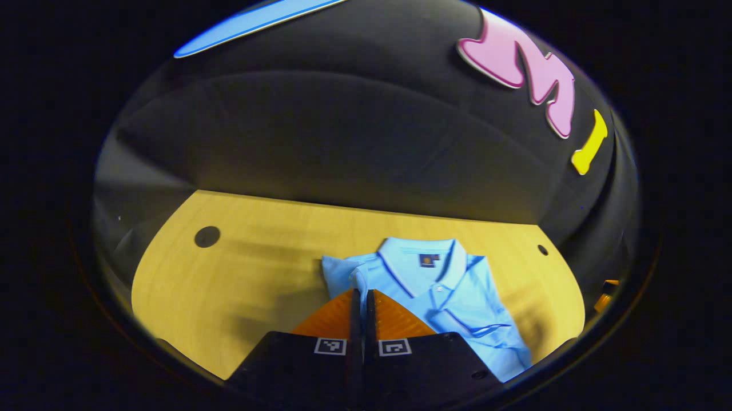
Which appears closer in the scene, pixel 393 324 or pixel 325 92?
pixel 393 324

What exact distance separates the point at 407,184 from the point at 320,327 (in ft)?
0.812

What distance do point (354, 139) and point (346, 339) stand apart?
215 mm

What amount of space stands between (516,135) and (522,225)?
0.409m

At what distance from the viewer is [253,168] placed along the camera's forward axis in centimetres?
23.2

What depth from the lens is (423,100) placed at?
0.158 metres

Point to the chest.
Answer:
(486, 330)

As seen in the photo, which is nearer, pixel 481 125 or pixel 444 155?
pixel 481 125

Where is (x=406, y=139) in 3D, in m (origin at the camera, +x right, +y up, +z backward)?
(0.045, 0.096, -0.206)

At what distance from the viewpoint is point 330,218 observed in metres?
0.305

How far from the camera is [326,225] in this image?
29.1cm

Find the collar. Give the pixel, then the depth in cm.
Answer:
(423,259), 28.3 cm

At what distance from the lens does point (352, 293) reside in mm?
129

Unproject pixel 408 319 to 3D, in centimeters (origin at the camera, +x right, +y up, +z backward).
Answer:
(2.3, -7.4, -8.9)

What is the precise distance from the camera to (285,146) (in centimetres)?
20.6

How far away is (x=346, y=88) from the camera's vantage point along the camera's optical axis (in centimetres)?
14.5

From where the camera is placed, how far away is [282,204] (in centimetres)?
30.6

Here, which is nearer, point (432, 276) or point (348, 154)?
point (348, 154)

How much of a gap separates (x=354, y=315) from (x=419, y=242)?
0.230 meters
